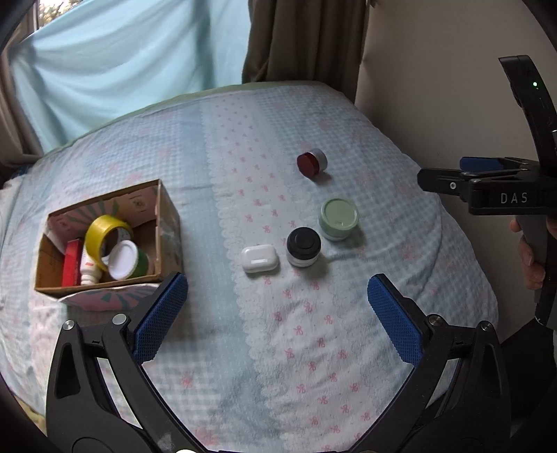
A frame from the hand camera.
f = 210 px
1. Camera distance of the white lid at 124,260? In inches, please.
10.6
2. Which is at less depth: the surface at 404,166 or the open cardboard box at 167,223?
open cardboard box at 167,223
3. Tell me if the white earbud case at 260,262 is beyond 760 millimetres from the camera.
no
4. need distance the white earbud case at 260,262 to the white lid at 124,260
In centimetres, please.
22.4
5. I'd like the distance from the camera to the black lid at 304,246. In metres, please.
0.314
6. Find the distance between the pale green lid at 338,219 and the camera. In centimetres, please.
34.9
